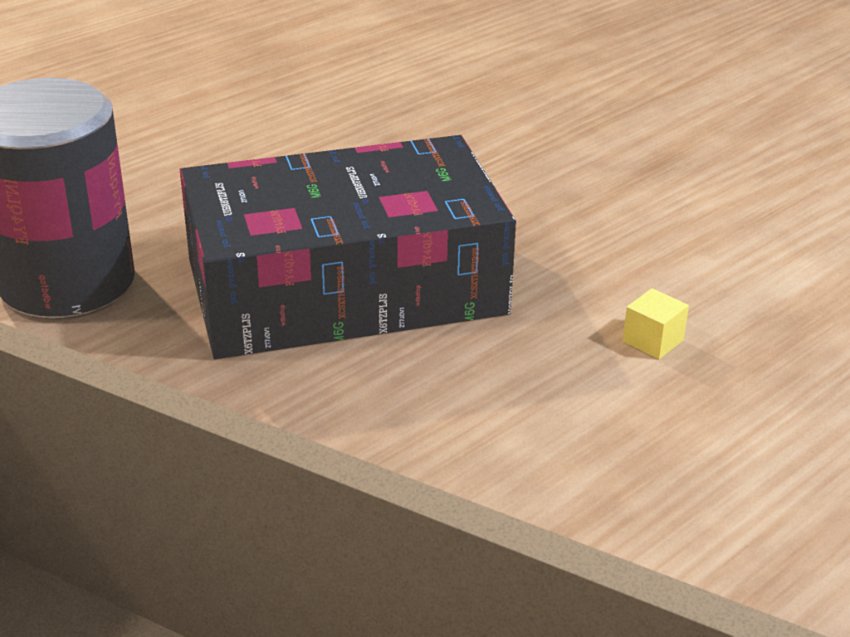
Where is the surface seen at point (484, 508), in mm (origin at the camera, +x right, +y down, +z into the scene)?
(19, 61, 430)

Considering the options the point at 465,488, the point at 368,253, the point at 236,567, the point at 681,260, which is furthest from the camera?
the point at 681,260

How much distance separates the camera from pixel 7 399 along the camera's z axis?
1.673 ft

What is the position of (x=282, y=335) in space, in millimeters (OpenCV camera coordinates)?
(-74, 9, 692)

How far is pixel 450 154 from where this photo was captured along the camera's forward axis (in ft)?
2.45

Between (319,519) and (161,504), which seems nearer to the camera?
(319,519)

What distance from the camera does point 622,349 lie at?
70.1cm

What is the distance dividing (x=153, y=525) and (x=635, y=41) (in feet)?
2.13

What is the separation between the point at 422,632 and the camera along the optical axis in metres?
0.46

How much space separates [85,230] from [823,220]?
0.43 metres

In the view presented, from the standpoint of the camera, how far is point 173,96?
3.073ft

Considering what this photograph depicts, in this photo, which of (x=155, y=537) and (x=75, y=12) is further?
(x=75, y=12)

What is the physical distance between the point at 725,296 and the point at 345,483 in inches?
14.41

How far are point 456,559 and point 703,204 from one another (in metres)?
0.45

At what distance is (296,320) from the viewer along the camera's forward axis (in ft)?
2.26

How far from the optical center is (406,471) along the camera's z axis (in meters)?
0.62

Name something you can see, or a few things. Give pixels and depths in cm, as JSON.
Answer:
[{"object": "block", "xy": [655, 323], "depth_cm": 68.5}]

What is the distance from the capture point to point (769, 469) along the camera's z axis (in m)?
0.63
